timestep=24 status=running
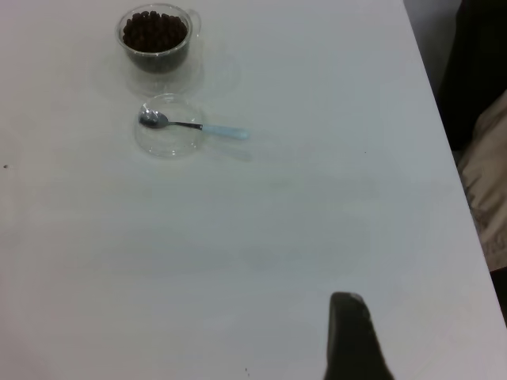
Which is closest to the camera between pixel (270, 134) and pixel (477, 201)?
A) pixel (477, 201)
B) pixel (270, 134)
B)

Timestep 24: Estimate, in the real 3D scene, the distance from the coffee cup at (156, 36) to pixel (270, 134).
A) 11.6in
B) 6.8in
B)

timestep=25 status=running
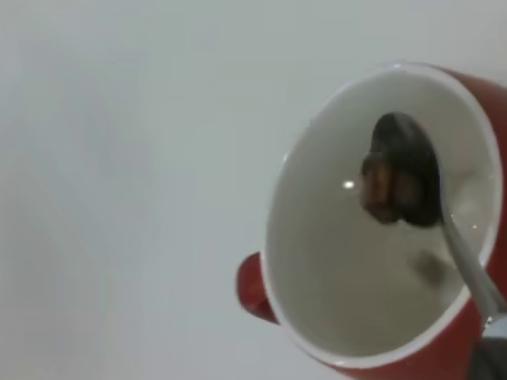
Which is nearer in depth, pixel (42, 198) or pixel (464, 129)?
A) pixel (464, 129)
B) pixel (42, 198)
A)

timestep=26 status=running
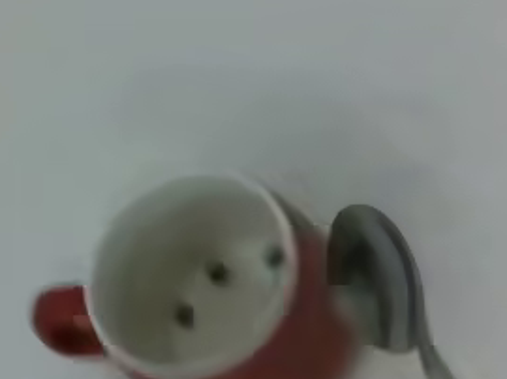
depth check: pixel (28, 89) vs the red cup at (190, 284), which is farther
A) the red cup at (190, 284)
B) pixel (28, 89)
B)

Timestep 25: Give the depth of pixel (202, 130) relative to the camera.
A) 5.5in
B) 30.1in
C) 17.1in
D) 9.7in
C)

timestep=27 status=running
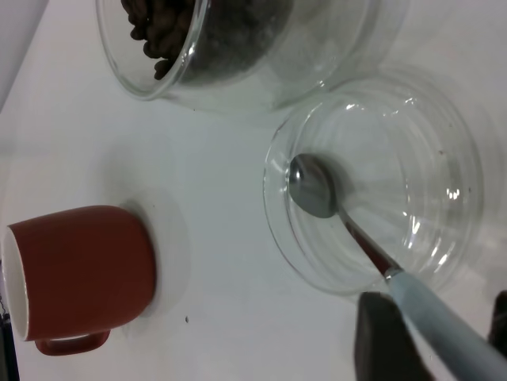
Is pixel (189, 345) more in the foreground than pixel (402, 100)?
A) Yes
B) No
B)

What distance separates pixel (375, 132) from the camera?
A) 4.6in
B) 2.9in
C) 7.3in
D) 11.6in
C)

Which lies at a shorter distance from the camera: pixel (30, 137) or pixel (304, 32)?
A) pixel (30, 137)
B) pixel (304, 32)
B)

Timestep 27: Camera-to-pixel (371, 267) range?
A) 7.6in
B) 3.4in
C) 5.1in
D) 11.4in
A)

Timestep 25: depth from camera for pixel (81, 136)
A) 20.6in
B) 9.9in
A)

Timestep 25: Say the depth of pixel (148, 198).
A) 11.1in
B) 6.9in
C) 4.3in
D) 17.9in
D)

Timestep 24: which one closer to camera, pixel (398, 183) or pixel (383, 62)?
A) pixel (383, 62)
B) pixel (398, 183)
B)

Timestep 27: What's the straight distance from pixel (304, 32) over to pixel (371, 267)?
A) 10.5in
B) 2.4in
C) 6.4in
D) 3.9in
D)

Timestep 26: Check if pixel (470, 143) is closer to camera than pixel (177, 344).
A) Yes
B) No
B)

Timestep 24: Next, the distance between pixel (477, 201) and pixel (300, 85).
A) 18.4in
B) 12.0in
A)

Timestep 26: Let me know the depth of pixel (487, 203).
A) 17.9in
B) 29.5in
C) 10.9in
A)

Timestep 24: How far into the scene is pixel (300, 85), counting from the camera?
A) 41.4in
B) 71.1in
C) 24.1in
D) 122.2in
C)

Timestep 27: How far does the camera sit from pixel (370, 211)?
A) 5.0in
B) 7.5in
B)

